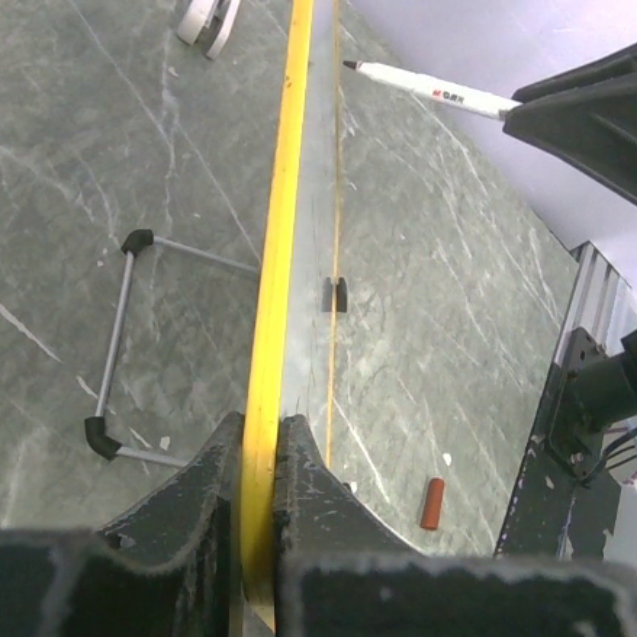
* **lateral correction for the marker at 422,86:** right
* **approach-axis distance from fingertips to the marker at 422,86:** 7.9 in
